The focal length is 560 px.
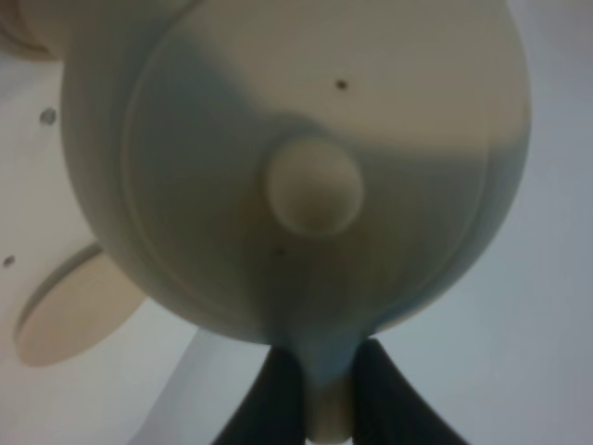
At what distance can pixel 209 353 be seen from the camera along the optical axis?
0.65 m

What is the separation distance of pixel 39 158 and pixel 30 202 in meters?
0.02

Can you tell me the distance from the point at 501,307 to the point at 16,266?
35.9cm

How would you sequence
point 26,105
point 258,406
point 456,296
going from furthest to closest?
point 456,296, point 26,105, point 258,406

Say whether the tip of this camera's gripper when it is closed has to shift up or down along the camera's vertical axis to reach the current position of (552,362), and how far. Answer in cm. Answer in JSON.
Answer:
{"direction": "down", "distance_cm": 8.2}

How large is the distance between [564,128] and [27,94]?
339mm

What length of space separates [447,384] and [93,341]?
1.013 feet

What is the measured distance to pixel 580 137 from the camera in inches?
15.50

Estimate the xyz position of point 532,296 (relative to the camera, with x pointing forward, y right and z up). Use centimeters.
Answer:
(44.9, 18.4, -5.8)

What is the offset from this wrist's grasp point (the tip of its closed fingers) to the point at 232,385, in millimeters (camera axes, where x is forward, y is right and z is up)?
(525, -78, -154)

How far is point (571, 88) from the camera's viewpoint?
0.39 m

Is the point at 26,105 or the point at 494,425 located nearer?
the point at 26,105

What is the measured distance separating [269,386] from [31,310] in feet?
0.89

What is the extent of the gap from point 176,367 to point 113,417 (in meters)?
0.09

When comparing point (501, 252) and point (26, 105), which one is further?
point (501, 252)

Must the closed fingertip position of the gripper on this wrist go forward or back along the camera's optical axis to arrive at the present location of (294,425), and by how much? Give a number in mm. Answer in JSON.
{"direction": "back", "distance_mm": 30}

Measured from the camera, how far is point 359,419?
0.10m

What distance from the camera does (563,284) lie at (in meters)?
0.43

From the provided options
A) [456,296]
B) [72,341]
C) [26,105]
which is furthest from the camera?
[456,296]

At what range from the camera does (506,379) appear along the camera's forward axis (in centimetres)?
48.4

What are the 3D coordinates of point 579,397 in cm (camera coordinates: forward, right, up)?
(45.7, 22.5, -13.9)

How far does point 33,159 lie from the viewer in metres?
0.26

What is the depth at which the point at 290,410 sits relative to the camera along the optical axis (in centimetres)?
9.0

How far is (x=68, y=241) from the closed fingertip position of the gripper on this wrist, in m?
0.23

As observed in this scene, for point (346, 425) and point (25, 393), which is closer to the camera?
point (346, 425)

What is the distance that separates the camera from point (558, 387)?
46.3 centimetres

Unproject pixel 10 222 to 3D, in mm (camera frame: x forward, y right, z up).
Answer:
(268, -135, 1)
